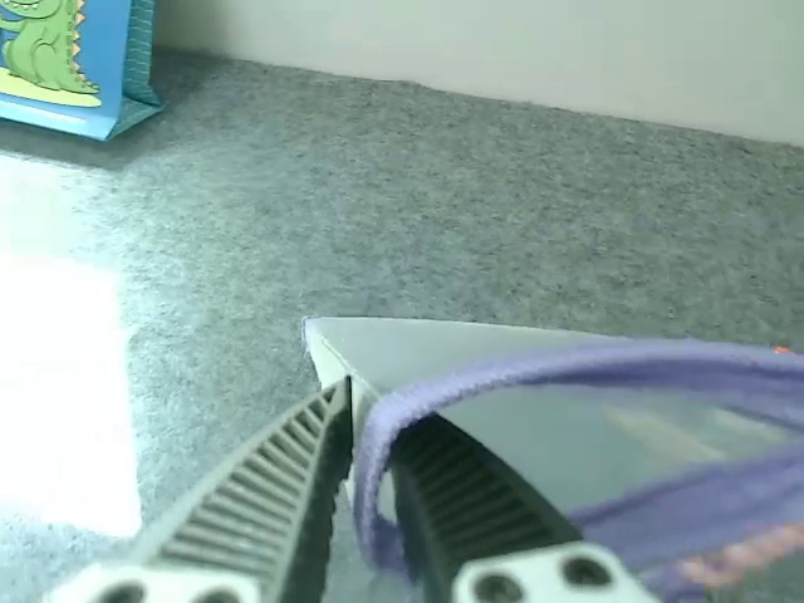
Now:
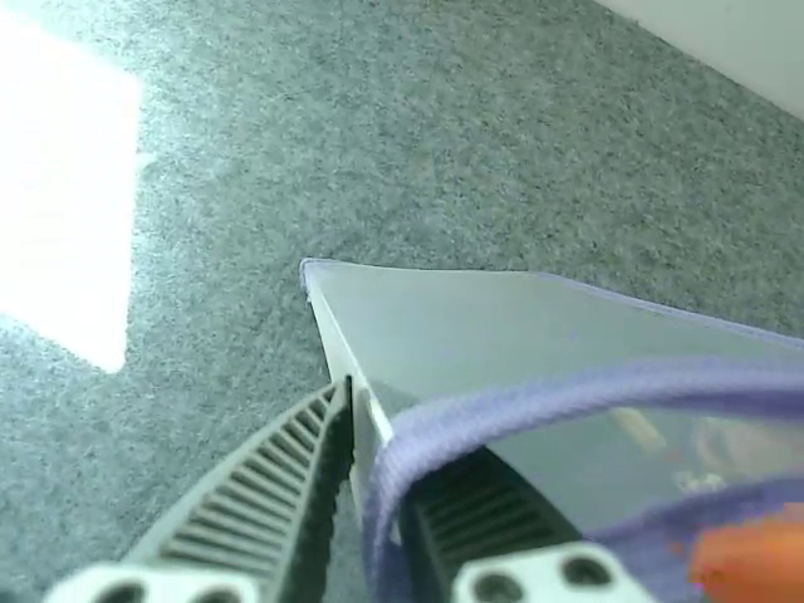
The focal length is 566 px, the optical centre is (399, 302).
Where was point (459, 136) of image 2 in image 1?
[405, 233]
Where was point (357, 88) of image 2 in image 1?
[303, 222]
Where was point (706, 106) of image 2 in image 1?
[617, 146]
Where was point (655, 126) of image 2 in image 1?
[577, 175]
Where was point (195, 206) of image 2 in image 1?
[180, 360]
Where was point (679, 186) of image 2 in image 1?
[619, 216]
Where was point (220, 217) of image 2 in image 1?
[206, 363]
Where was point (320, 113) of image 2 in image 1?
[276, 252]
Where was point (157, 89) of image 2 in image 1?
[129, 274]
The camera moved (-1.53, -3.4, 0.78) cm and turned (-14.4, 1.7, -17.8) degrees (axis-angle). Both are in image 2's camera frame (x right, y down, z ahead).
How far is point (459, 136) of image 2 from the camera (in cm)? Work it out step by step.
In image 1: (405, 233)
Lens distortion: small
Without the rotation = (405, 233) rotated by (14.4, -1.7, 17.8) degrees = (433, 86)
Shift in y = 86 − 136 = -50 px
Pixels from centre = 86 − 302 = -216 px
Depth = (focal length × move down − pixels from centre × move ahead) / shift = (566 × (-3.4) − (-216) × 0.78) / (-50) = (-1924.4 − (-168.48)) / (-50) = -1755.92 / (-50) = 35.1 cm
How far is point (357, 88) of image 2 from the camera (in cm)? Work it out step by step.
In image 1: (303, 222)
Lens distortion: small
Without the rotation = (303, 222) rotated by (14.4, -1.7, 17.8) degrees = (332, 38)
Shift in y = 38 − 88 = -50 px
Pixels from centre = 38 − 302 = -264 px
Depth = (focal length × move down − pixels from centre × move ahead) / shift = (566 × (-3.4) − (-264) × 0.78) / (-50) = (-1924.4 − (-205.92)) / (-50) = -1718.48 / (-50) = 34.4 cm
